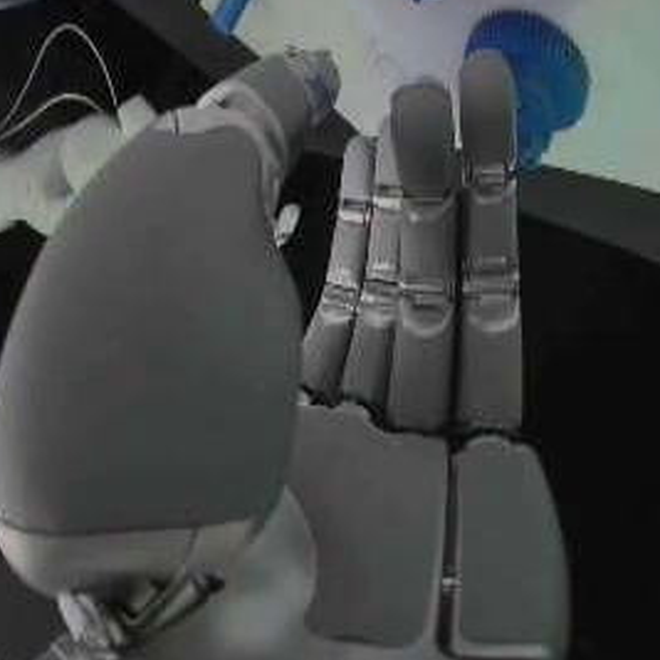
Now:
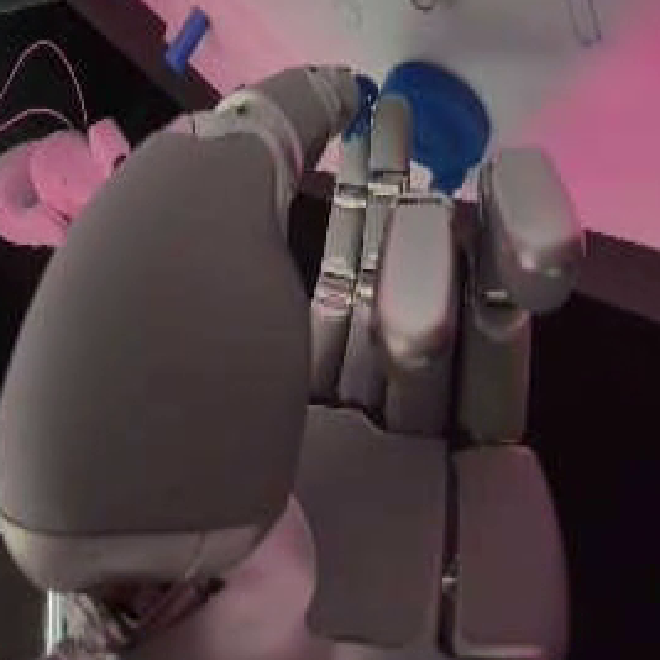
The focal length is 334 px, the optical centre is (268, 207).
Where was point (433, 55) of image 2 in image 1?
[534, 4]
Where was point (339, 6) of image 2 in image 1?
out of view
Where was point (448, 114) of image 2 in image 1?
[551, 71]
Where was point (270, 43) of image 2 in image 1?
out of view
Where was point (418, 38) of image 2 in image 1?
out of view
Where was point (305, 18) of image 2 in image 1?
out of view
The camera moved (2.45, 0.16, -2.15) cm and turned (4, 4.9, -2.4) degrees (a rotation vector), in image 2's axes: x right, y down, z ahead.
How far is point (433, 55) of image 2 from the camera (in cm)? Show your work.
In image 1: (534, 4)
Lens distortion: too large to triangulate
Depth: about 13.0 cm
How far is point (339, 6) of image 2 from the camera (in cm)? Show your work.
In image 1: out of view, so can't triangulate
Depth: about 14.5 cm
